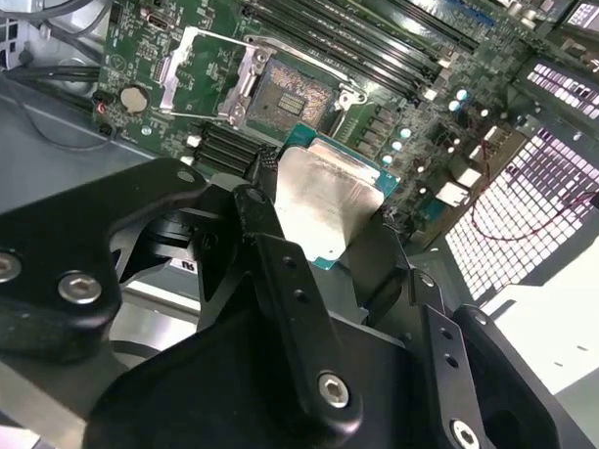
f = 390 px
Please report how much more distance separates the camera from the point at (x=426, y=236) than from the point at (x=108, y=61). About 6.3 cm
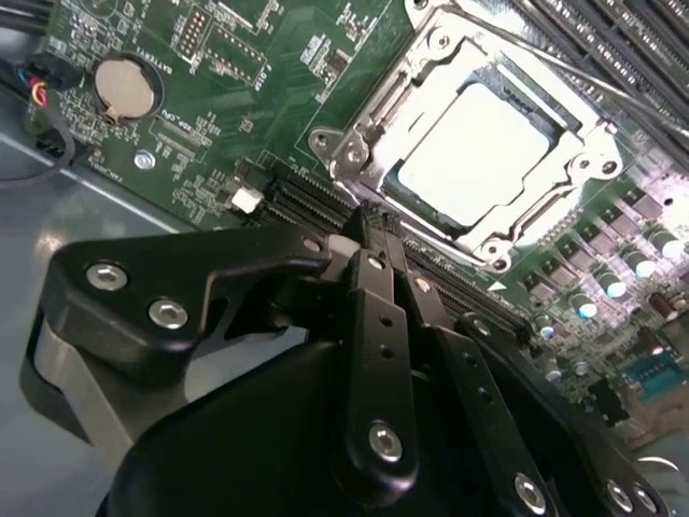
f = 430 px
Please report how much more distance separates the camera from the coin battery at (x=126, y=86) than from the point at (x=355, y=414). About 8.0 cm
